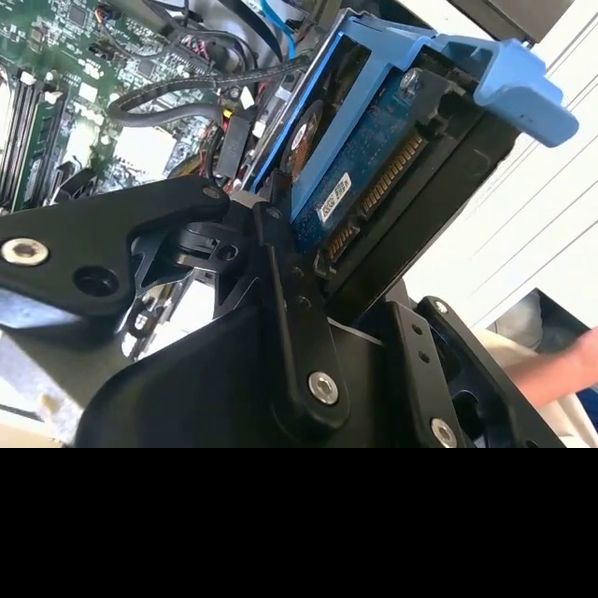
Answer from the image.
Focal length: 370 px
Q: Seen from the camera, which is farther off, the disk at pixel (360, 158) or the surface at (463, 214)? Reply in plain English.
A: Seen from the camera, of the disk at pixel (360, 158) and the surface at (463, 214) the further one is the surface at (463, 214).
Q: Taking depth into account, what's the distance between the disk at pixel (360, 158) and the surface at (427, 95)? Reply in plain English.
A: The distance of the disk at pixel (360, 158) from the surface at (427, 95) is about 2.7 cm.
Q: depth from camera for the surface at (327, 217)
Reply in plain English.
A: Seen from the camera, the surface at (327, 217) lies at a depth of 11.4 cm.
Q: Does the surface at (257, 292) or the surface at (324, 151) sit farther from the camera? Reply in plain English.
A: Of the two, the surface at (257, 292) and the surface at (324, 151), the farther is the surface at (324, 151).
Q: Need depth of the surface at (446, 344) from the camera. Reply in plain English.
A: From the lens, the surface at (446, 344) is about 11.0 cm away.
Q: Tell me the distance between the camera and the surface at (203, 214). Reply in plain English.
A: Seen from the camera, the surface at (203, 214) lies at a depth of 10.2 cm.
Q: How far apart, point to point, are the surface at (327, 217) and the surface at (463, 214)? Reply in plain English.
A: The straight-line distance between the surface at (327, 217) and the surface at (463, 214) is 31.4 cm.
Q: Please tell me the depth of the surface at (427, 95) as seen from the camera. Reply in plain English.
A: The depth of the surface at (427, 95) is 9.1 cm.
